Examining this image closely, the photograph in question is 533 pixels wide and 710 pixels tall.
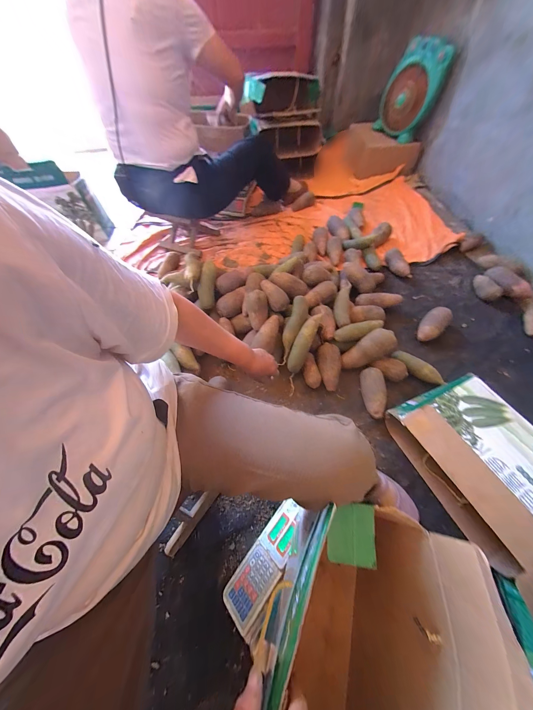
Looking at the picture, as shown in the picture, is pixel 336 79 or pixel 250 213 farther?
pixel 336 79

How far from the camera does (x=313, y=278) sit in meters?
0.845

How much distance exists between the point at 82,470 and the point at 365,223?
4.550ft

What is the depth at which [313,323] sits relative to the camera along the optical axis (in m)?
0.729

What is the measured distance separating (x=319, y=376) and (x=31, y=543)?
0.675 metres

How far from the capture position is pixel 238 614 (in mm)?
490

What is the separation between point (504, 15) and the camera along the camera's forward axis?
0.817 metres

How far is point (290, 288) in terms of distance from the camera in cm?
82.8

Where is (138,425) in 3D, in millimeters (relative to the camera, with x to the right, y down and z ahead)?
(-129, 71, 232)

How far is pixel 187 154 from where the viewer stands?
2.545 feet

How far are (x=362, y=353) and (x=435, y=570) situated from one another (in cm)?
53.3

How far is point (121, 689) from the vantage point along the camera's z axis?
235 mm

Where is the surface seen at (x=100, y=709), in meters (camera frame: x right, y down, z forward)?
(-0.160, 0.341, 0.222)

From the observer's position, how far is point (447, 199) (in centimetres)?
114.9

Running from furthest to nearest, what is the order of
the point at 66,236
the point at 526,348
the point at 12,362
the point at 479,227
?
the point at 479,227
the point at 526,348
the point at 66,236
the point at 12,362

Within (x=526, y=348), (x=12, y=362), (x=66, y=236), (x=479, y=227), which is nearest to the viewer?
(x=12, y=362)

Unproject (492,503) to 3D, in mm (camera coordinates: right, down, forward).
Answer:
(493, 325, 504)

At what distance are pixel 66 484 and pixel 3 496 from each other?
0.038 metres

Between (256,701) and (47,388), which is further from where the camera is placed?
(256,701)

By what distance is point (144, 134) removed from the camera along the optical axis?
66.9 cm

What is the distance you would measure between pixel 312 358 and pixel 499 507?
0.544 m

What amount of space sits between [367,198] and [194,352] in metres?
1.288

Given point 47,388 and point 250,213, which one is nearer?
point 47,388
